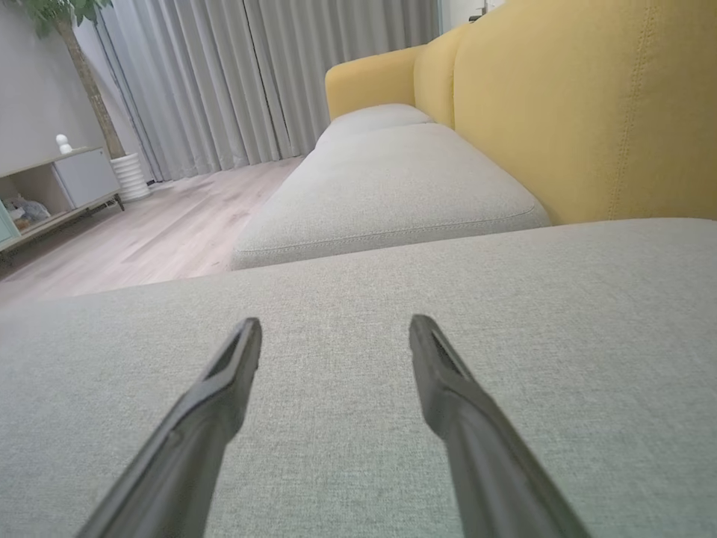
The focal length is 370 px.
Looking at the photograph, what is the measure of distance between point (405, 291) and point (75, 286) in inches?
69.83

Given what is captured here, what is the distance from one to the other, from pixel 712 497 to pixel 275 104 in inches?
149.57

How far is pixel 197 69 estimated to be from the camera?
10.969ft

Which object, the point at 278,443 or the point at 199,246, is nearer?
the point at 278,443

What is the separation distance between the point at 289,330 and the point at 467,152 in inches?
30.67

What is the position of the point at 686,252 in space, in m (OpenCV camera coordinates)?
(0.291, -0.015, 0.341)

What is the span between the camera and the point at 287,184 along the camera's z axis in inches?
37.39

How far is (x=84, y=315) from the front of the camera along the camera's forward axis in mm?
396

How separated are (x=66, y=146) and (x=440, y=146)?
2799 mm

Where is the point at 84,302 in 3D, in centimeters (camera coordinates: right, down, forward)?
(-35.2, 4.2, 44.1)

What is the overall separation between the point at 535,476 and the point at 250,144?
3.902 metres

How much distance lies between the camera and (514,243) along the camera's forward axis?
0.405m

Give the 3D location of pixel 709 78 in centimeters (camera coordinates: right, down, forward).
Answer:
(41.8, -22.6, 46.2)

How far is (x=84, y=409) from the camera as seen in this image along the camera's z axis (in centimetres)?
24.3

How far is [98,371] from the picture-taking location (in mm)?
282

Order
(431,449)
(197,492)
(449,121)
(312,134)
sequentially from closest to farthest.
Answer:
1. (197,492)
2. (431,449)
3. (449,121)
4. (312,134)

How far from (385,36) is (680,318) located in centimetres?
360.6

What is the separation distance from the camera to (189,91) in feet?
11.194

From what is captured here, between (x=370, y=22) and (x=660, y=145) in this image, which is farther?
(x=370, y=22)

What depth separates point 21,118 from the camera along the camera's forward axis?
2.347 meters

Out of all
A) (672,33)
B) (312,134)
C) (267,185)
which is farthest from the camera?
(312,134)

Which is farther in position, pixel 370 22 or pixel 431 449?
pixel 370 22

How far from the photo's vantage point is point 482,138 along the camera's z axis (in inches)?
44.25
